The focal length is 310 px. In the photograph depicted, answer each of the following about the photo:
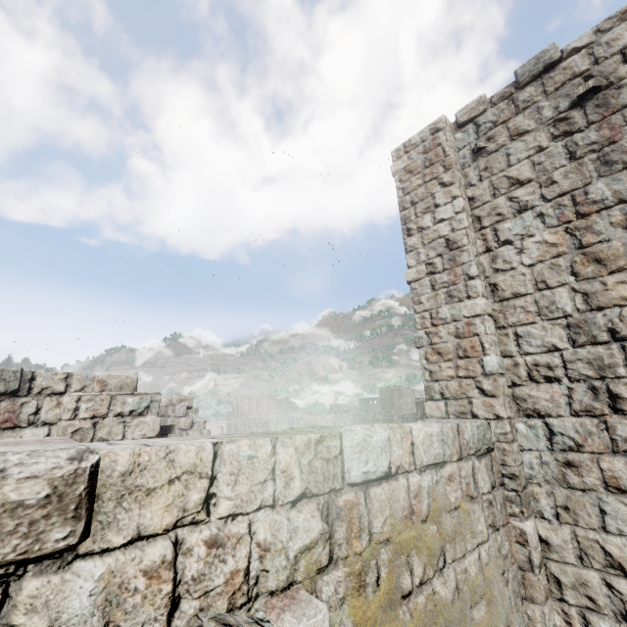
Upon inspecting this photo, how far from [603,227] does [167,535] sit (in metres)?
6.24

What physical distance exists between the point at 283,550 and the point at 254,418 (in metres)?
79.3

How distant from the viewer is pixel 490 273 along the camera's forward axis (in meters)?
5.62

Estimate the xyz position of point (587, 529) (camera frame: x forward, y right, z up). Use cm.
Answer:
(418, 365, -288)

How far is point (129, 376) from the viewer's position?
5.33m

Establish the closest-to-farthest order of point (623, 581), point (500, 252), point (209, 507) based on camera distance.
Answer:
point (209, 507)
point (623, 581)
point (500, 252)

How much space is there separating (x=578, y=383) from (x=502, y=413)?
3.59 feet

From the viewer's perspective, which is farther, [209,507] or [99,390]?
[99,390]

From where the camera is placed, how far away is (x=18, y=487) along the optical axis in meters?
1.29

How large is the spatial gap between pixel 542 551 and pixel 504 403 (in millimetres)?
2058

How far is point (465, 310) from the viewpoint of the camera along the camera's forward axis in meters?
5.48

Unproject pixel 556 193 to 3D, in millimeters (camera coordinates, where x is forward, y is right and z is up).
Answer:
(5043, 3916, 1931)

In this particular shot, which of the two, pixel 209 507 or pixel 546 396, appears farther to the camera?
pixel 546 396

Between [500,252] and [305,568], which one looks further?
[500,252]

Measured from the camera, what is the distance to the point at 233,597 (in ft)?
5.83

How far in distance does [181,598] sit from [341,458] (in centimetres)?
136

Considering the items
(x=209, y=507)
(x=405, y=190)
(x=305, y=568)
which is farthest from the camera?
(x=405, y=190)

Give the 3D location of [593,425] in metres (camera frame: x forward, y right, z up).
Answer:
(4.30, 3.84, -1.54)

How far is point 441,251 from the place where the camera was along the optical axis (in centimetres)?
602

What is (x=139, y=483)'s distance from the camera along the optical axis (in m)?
1.61

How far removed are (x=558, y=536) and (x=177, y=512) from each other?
5349mm

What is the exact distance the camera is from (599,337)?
14.4 ft

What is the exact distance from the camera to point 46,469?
1356mm
